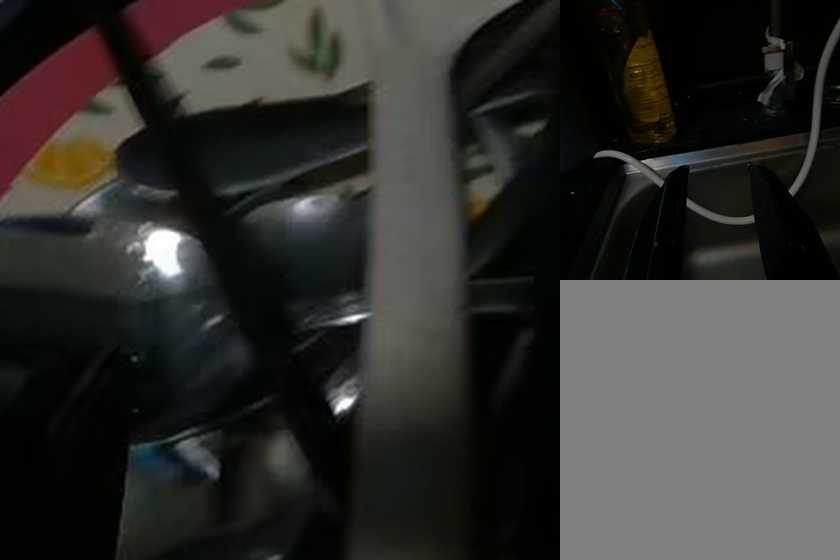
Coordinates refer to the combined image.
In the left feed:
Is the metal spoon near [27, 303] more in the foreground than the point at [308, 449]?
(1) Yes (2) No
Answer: 2
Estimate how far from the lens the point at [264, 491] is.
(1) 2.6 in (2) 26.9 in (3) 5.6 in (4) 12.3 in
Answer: 3
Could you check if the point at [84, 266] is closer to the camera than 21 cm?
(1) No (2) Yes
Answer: 2
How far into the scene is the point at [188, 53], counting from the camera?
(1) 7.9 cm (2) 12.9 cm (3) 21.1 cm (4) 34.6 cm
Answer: 3
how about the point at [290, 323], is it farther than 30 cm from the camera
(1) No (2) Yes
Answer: 1
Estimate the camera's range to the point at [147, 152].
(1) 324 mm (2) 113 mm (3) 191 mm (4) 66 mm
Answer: 3
